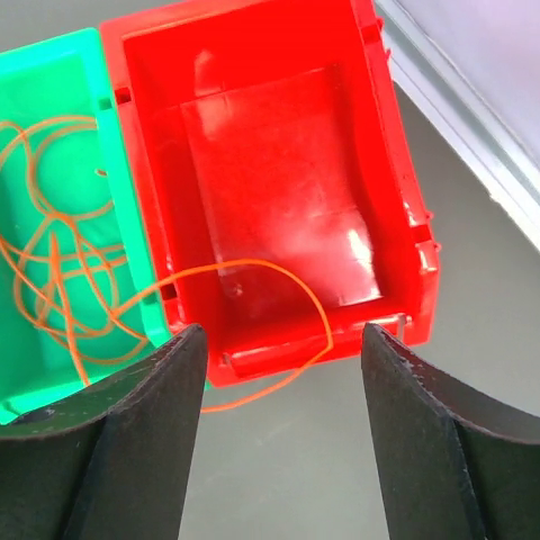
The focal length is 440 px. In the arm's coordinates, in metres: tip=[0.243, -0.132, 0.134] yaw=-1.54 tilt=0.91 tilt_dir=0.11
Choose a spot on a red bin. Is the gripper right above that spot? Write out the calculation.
Red bin: at (266, 143)
Spot straight below the gripper: (304, 314)
Error right in the image ≈ -0.025 m
Error up in the image ≈ 0.103 m
Image right, in the arm's axes = (cos(yaw), sin(yaw)) = (cos(-1.54), sin(-1.54)) = (0.031, -1.000)
Image up, in the arm's axes = (-sin(yaw), cos(yaw)) = (1.000, 0.031)
Move = error right × image right + error up × image up = -0.025 × (0.031, -1.000) + 0.103 × (1.000, 0.031) = (0.102, 0.028) m
Goal = tip + move = (0.243, -0.132) + (0.102, 0.028) = (0.345, -0.104) m
Length of the move = √(0.102² + 0.028²) = 0.106 m
Lined up (within 0.02 m)? 0.106 ≥ 0.02, so no
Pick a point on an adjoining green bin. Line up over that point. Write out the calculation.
Adjoining green bin: at (0, 368)
Spot straight below the gripper: (304, 314)
Error right in the image ≈ -0.166 m
Error up in the image ≈ -0.030 m
Image right, in the arm's axes = (cos(yaw), sin(yaw)) = (cos(-1.54), sin(-1.54)) = (0.031, -1.000)
Image up, in the arm's axes = (-sin(yaw), cos(yaw)) = (1.000, 0.031)
Move = error right × image right + error up × image up = -0.166 × (0.031, -1.000) + (-0.030) × (1.000, 0.031) = (-0.035, 0.165) m
Goal = tip + move = (0.243, -0.132) + (-0.035, 0.165) = (0.208, 0.033) m
Length of the move = √((-0.035)² + 0.165²) = 0.169 m
Lined up already (within 0.02 m)? 0.169 ≥ 0.02, so no
